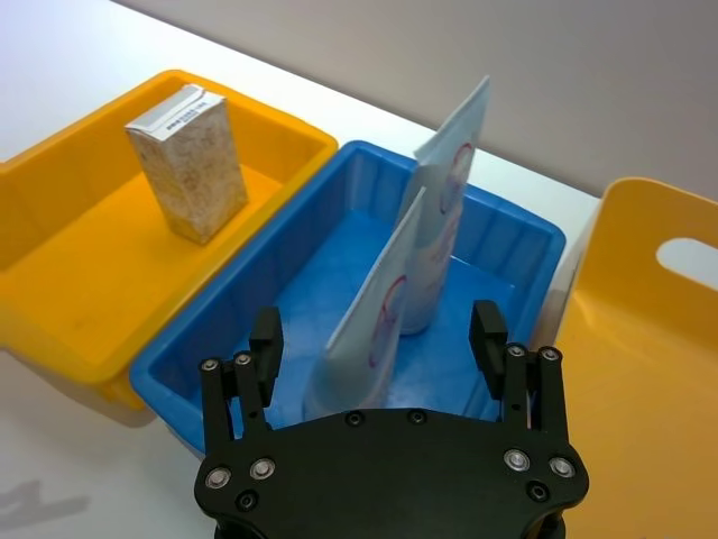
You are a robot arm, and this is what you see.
how much further back is point (x=416, y=80) compared to point (x=632, y=126)
[cm] 6.7 cm
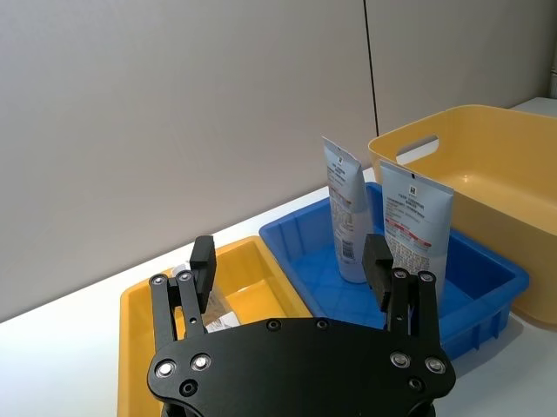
how much further back is point (x=271, y=201) compared to point (x=126, y=277)
[cm] 9.9 cm
